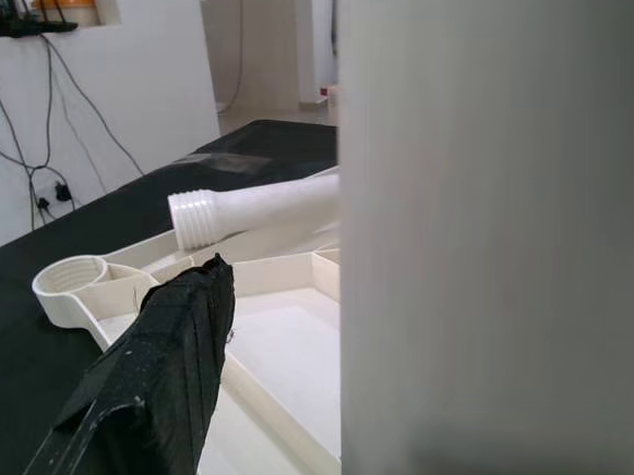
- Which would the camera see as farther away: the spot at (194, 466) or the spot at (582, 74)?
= spot at (194, 466)
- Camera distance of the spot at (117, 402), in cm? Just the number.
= 6.1
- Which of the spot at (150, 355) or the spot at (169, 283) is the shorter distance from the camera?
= spot at (150, 355)
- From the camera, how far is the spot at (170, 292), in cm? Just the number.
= 8.5
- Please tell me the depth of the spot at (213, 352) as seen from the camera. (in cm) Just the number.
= 8.6
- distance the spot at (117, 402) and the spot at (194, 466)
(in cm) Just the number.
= 2.2
